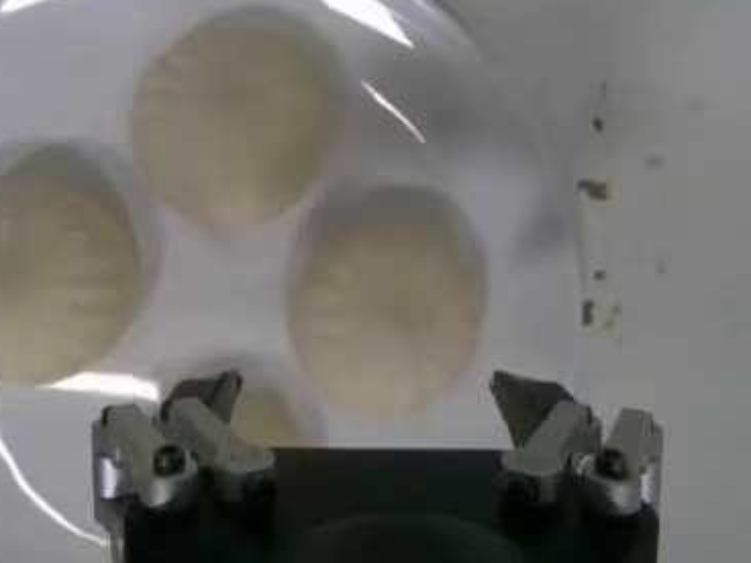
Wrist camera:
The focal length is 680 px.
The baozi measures 3.4 inches across.
